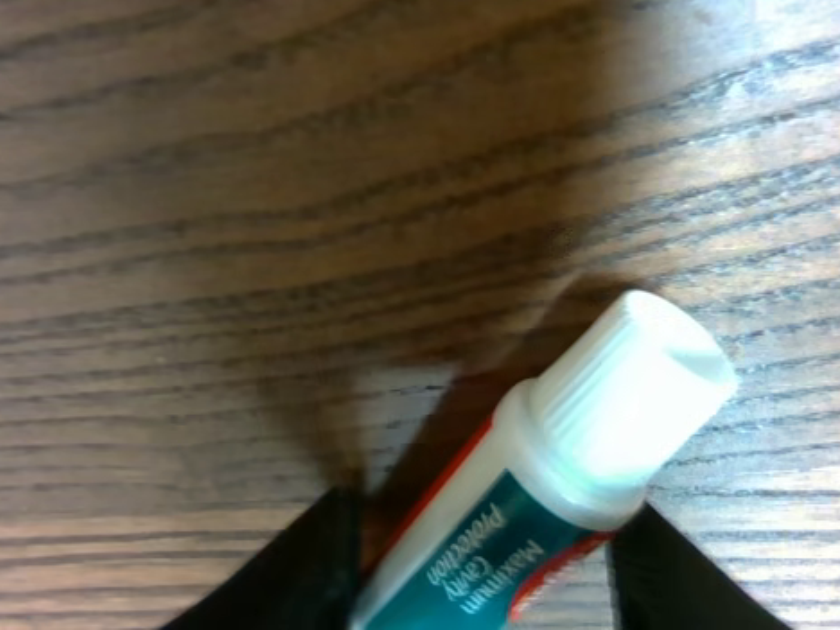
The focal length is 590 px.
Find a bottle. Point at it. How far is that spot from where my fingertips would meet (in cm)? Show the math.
Where the fingertips would meet: pixel (482, 515), depth: about 9.5 cm
Bottle: pixel (541, 489), depth: about 7.1 cm
Ahead = object depth - fingertip depth = 7.1 - 9.5 = -2.4 cm
Right of the fingertips: about 0.7 cm
Down from the fingertips: about -1.2 cm
Total distance = sqrt(ahead^2 + right^2 + down^2) = sqrt((-2.4)^2 + 0.7^2 + (-1.2)^2) = 2.8 cm
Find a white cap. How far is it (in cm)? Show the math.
Location: (639, 381)
Edges: (580, 339), (682, 442)
Apparent span = sqrt((682 - 580)^2 + (442 - 339)^2) = 145 px
True span: about 1.8 cm
Depth = focal length * true span / apparent span = 590 * 1.8 / 145 = 7.3 cm
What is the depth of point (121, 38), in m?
0.07
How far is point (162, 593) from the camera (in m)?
0.12
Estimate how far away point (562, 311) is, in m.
0.08
